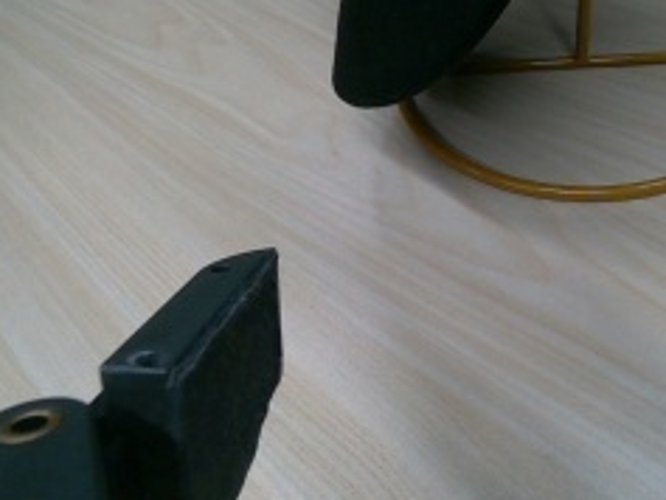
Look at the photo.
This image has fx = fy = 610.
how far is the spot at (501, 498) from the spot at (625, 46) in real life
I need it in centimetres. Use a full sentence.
The spot at (625, 46) and the spot at (501, 498) are 19.9 cm apart.
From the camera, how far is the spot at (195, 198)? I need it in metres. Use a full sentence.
Along the camera's viewing axis, the spot at (195, 198) is 0.249 m out.
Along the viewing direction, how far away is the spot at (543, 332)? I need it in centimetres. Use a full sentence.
From where the picture was taken, the spot at (543, 332) is about 17.8 cm away.
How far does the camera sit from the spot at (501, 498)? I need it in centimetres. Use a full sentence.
In this image, the depth of the spot at (501, 498) is roughly 15.3 cm.
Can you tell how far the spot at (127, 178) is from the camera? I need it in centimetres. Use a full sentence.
The distance between the lens and the spot at (127, 178) is 26.5 cm.
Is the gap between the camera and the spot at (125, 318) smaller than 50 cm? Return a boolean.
True
